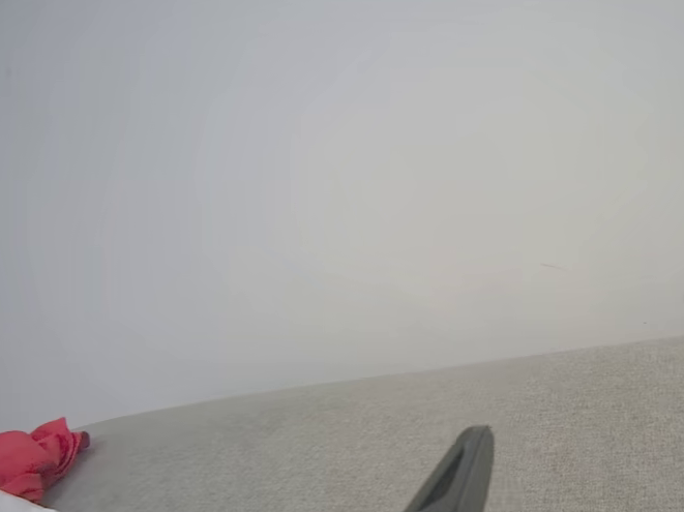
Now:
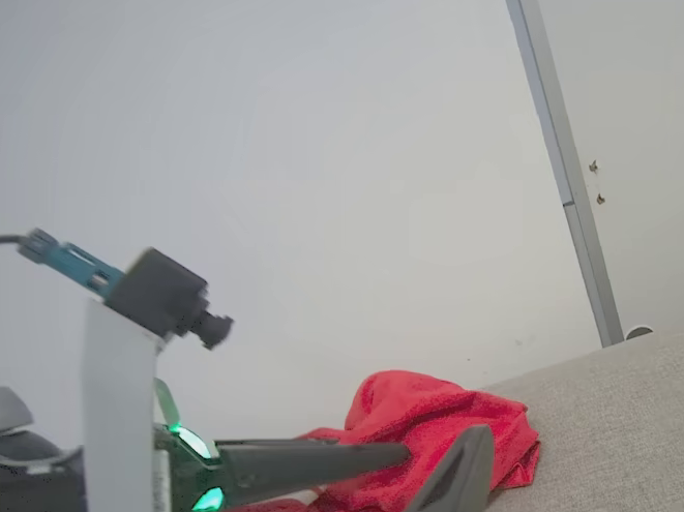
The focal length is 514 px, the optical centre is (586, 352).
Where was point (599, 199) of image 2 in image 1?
out of view
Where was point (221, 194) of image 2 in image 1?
[431, 102]
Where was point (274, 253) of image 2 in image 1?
[469, 169]
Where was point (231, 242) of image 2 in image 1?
[431, 152]
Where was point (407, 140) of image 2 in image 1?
[619, 63]
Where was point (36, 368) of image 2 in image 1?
[247, 247]
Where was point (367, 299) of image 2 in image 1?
[547, 228]
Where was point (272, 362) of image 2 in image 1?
[448, 276]
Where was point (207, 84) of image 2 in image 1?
out of view
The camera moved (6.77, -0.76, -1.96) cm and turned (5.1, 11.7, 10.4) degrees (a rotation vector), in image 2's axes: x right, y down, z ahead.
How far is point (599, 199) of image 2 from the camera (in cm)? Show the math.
Same point in image 1: out of view, so can't triangulate
Estimated depth ≈ 61.7 cm
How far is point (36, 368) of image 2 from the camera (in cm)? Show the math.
Same point in image 1: (247, 247)
Lens distortion: too large to triangulate
Estimated depth ≈ 52.3 cm
